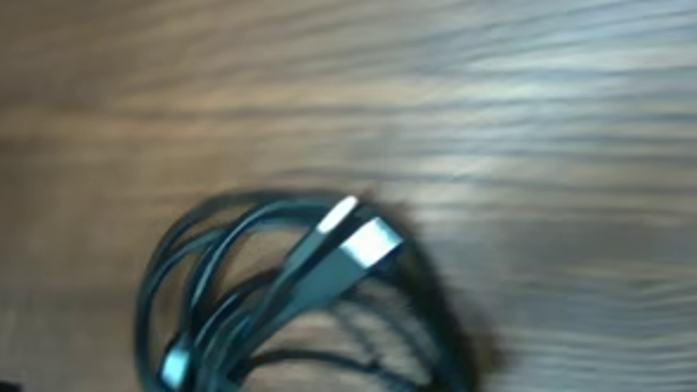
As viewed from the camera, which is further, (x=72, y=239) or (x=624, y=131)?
(x=72, y=239)

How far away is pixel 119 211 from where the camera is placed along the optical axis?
0.302 m

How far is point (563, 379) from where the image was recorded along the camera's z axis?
9.84 inches

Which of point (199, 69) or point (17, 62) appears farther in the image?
point (17, 62)

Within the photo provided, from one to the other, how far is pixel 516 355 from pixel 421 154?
0.247 ft

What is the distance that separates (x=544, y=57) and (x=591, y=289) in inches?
2.98

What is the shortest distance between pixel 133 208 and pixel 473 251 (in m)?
0.132

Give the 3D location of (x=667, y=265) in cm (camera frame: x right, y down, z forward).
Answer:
(10.1, 2.2, 23.4)

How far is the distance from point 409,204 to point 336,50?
5.7cm

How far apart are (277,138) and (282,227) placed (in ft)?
0.105

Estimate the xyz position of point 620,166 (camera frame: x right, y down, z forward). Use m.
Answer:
(0.086, -0.009, 0.236)

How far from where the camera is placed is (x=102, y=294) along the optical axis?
311mm

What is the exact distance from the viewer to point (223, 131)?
0.928 ft

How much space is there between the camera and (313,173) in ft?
0.895

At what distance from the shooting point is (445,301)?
0.261 m

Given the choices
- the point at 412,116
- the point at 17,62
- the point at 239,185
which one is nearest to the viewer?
the point at 412,116

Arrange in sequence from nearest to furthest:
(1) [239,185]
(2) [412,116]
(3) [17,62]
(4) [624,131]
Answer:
(4) [624,131] → (2) [412,116] → (1) [239,185] → (3) [17,62]

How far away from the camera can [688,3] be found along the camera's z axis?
0.737ft

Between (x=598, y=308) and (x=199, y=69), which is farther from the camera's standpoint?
(x=199, y=69)

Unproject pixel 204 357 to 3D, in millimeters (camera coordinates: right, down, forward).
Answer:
(-54, 62, 291)

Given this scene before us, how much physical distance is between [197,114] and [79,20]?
0.058 meters

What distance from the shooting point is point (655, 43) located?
0.229 m

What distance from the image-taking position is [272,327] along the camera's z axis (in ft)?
0.924
